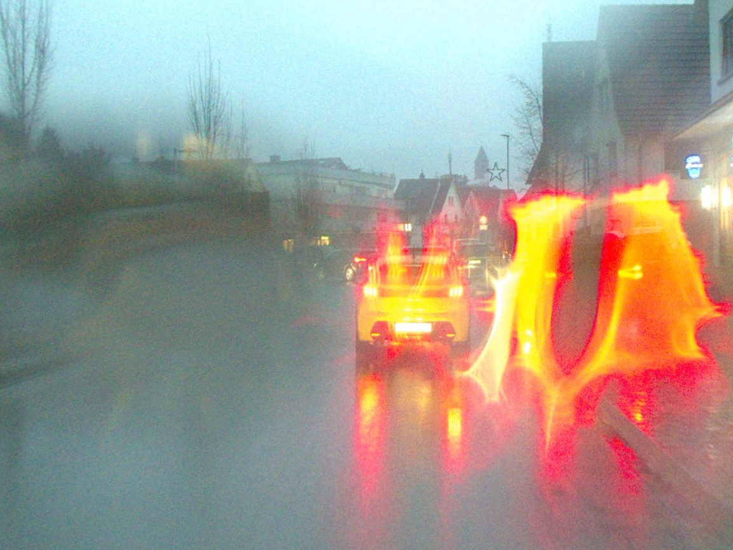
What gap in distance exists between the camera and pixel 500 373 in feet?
41.6

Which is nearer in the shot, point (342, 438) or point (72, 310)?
point (342, 438)

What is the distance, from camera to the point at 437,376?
14.6m

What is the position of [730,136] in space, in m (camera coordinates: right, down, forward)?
(7.59, -2.74, 21.05)

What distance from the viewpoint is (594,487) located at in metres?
6.69

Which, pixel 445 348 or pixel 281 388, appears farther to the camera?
pixel 445 348

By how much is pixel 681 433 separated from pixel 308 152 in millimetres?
56214

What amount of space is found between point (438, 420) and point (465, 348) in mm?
1027

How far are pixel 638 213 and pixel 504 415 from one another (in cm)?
2639

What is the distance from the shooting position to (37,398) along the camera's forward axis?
35.1 ft

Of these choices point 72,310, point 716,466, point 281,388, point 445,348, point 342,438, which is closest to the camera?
point 716,466

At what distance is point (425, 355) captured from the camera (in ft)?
47.6

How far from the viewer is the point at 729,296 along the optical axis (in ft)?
71.5

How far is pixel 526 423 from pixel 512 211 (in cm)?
6862

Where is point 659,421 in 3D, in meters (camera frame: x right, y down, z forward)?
(2.58, 1.23, 8.98)

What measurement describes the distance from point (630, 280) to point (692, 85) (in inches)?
826

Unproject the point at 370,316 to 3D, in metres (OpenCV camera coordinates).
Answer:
(0.06, 0.56, 14.65)

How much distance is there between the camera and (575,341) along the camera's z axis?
1674 centimetres

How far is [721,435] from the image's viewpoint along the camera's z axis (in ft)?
27.2

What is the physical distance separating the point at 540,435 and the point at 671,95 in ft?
95.8

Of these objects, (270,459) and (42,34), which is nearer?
(270,459)

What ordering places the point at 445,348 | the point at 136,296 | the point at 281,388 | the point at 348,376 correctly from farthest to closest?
the point at 136,296
the point at 445,348
the point at 348,376
the point at 281,388

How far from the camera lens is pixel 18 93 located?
1681cm
